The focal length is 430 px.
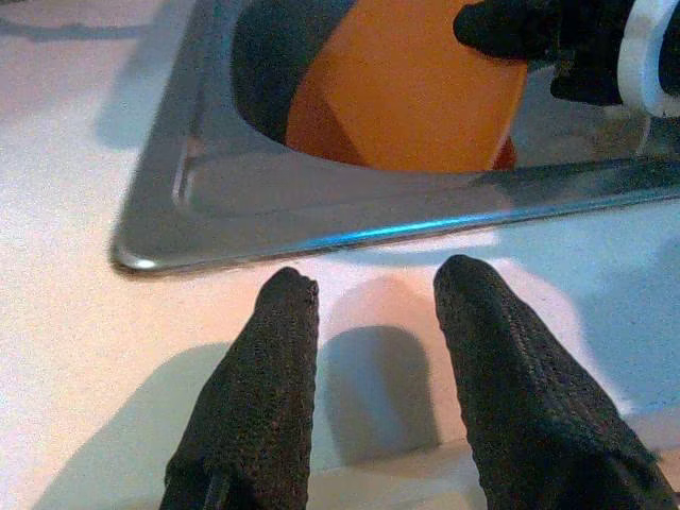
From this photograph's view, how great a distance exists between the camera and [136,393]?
0.382 ft

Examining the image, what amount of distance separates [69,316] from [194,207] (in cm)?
5.5

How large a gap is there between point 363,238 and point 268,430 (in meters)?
0.09

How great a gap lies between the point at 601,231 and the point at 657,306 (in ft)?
0.10

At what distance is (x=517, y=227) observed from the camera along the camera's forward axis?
5.91 inches

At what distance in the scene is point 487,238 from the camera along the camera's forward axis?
147mm

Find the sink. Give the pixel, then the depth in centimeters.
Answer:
(351, 207), 15.9 centimeters

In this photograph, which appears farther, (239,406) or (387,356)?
(387,356)

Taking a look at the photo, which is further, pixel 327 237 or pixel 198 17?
pixel 198 17

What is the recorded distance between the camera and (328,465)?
0.337ft

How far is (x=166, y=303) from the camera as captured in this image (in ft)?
0.44

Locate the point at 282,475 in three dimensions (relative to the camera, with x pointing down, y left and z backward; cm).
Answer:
(3.2, 0.9, -6.4)

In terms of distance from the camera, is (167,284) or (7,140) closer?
(167,284)

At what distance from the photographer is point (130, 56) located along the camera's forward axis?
26.8cm

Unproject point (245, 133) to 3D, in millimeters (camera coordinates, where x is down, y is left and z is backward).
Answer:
(-59, 45, -197)

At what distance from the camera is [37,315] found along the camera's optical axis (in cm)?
13.4

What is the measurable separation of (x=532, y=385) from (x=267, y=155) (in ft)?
0.50

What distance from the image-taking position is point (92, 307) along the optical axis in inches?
5.30
